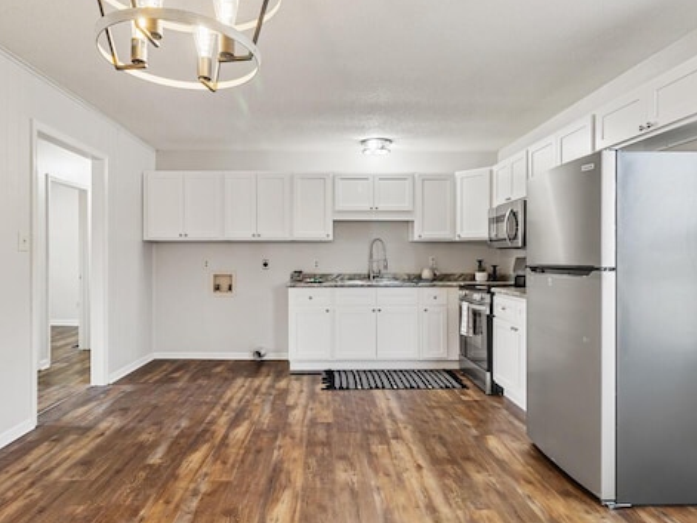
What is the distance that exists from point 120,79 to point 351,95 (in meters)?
1.73

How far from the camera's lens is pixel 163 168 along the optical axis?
5.51 metres

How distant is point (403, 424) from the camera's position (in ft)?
10.9

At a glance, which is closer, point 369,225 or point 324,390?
point 324,390

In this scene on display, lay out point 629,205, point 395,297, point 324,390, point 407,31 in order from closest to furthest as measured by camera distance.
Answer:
point 629,205 < point 407,31 < point 324,390 < point 395,297

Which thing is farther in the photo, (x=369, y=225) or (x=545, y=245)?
(x=369, y=225)

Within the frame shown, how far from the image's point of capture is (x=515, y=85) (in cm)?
361

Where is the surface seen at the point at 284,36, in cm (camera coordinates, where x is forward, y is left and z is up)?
(273, 38, 130)

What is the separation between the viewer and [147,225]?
5163 mm

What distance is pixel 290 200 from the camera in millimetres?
5250

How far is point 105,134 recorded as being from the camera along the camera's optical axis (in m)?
4.24

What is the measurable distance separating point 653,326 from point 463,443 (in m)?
1.32

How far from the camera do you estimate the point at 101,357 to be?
4218 mm

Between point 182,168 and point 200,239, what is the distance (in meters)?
0.96

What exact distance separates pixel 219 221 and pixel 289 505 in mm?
3638

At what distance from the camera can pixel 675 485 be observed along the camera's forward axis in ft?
7.50

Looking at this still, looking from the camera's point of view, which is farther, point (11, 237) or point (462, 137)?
point (462, 137)

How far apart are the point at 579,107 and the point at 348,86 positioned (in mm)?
1951

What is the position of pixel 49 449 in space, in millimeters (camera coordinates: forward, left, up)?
(2742, 1843, -1158)

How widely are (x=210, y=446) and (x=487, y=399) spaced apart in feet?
7.66

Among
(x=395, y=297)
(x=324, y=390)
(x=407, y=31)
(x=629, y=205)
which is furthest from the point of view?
(x=395, y=297)

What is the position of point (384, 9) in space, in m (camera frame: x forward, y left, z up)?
(2.48, -0.18, 1.30)

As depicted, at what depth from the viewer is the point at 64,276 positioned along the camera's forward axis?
7.52m
